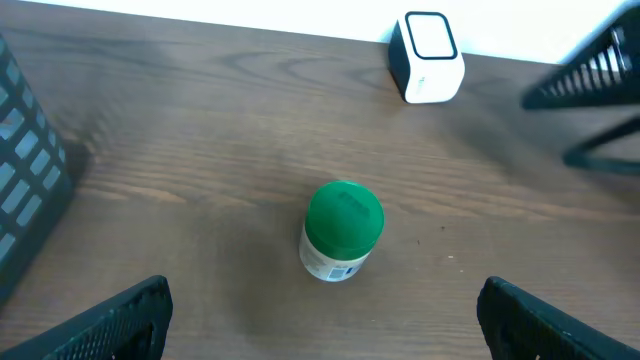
Q: The green-lidded jar: nearer than 71 mm to the end effector's fingertips? Answer yes or no.
A: No.
